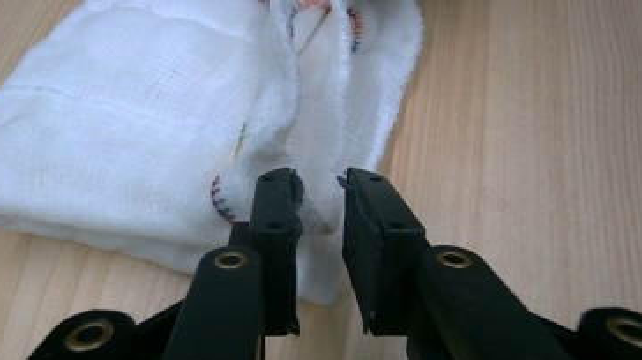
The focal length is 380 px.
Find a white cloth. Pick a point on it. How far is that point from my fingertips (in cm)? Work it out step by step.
Where the fingertips would meet: at (327, 218), depth ~ 11.2 cm
White cloth: at (171, 97), depth ~ 12.7 cm
Forward = object depth - fingertip depth = 12.7 - 11.2 = 1.5 cm
Right of the fingertips ~ -5.0 cm
Down from the fingertips ~ -4.0 cm
Distance = sqrt(forward**2 + right**2 + down**2) = sqrt(1.5**2 + (-5.0)**2 + (-4.0)**2) = 6.6 cm
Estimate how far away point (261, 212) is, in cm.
8.1
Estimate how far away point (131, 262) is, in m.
0.136
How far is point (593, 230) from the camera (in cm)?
12.6
